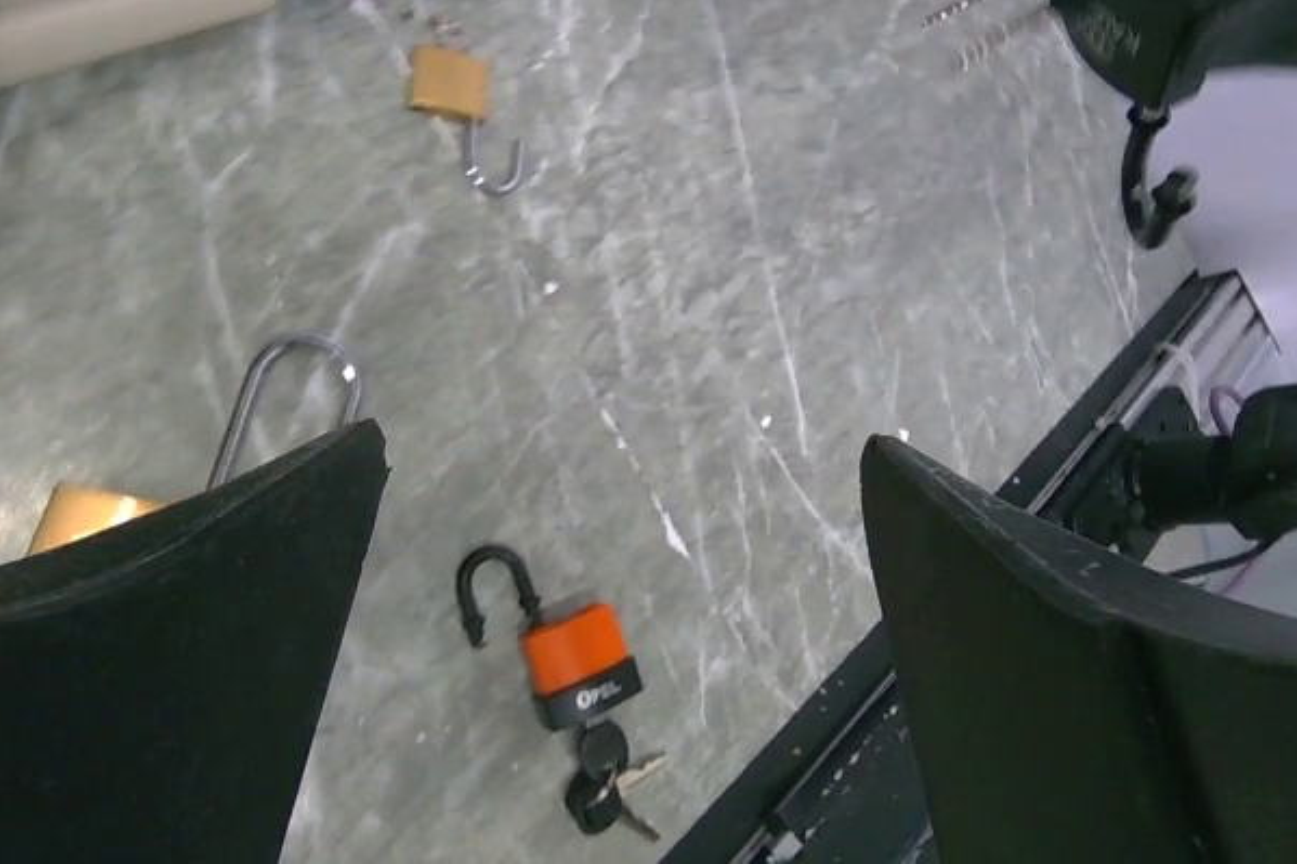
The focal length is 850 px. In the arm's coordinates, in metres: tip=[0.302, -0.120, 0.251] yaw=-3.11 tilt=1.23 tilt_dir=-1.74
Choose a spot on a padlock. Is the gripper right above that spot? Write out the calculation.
Padlock: at (581, 668)
Spot straight below the gripper: (354, 536)
Gap right in the image ≈ 0.096 m
Gap up in the image ≈ -0.051 m
Image right, in the arm's axes = (cos(yaw), sin(yaw)) = (cos(-3.11), sin(-3.11)) = (-1.000, -0.032)
Image up, in the arm's axes = (-sin(yaw), cos(yaw)) = (0.032, -1.000)
Move = gap right × image right + gap up × image up = 0.096 × (-1.000, -0.032) + (-0.051) × (0.032, -1.000) = (-0.098, 0.048) m
Goal = tip + move = (0.302, -0.120) + (-0.098, 0.048) = (0.204, -0.072) m
Distance to move = √((-0.098)² + 0.048²) = 0.109 m
Lined up (within 0.02 m)? 0.109 ≥ 0.02, so no
